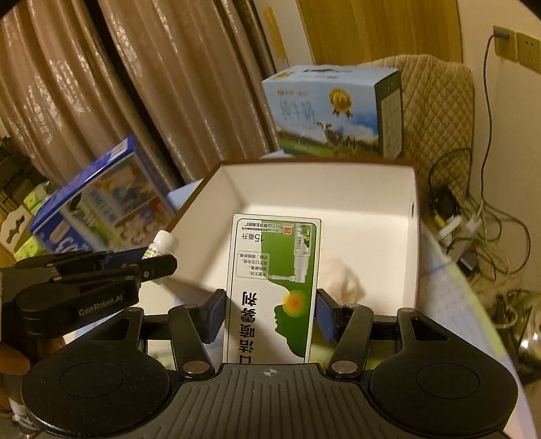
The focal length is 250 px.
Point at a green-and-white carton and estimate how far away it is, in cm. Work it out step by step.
Location: (273, 252)
Edges: (227, 287), (315, 293)
Apparent span = sqrt((315 - 227)**2 + (293 - 287)**2) = 88 px
True span ~ 4.8 cm
Distance from the camera = focal length * true span / apparent span = 250 * 4.8 / 88 = 13.6 cm
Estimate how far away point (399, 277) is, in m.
0.331
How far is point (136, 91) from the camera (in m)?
1.157
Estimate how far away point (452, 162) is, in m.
0.639
